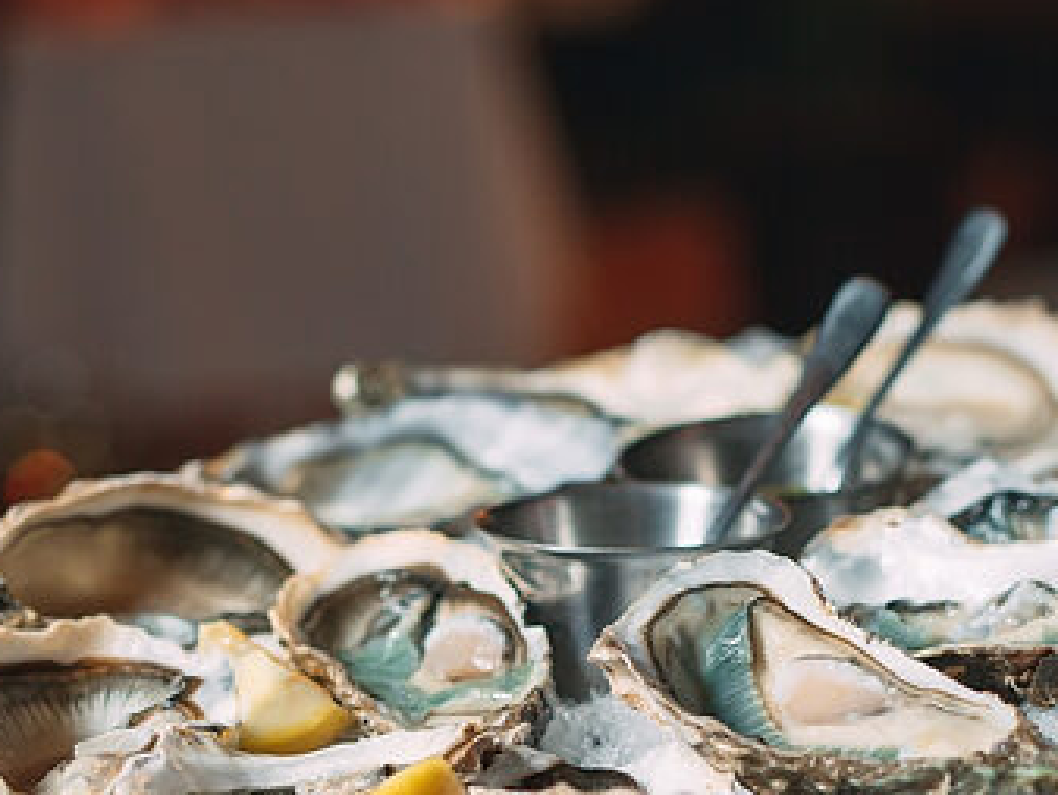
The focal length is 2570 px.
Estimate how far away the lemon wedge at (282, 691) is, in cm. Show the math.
Edges: (200, 629), (343, 740)
Physical size ≈ 4.1 cm
Size in the image = √((343 − 200)² + (740 − 629)²) = 181 px
Depth = focal length × physical size ÷ size in the image = 2570 × 4.1 ÷ 181 = 58.2 cm
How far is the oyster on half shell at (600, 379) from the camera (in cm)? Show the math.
Edges: (338, 412), (799, 365)
Physical size ≈ 14.6 cm
Size in the image = √((799 − 338)² + (412 − 365)²) = 463 px
Depth = focal length × physical size ÷ size in the image = 2570 × 14.6 ÷ 463 = 81.0 cm
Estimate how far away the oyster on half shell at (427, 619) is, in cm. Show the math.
Edges: (274, 631), (543, 631)
Physical size ≈ 6.6 cm
Size in the image = 543 − 274 = 269 px
Depth = focal length × physical size ÷ size in the image = 2570 × 6.6 ÷ 269 = 63.1 cm
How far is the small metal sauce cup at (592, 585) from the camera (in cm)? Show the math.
Edges: (532, 621), (771, 502)
Physical size ≈ 6.9 cm
Size in the image = √((771 − 532)² + (621 − 502)²) = 267 px
Depth = focal length × physical size ÷ size in the image = 2570 × 6.9 ÷ 267 = 66.4 cm
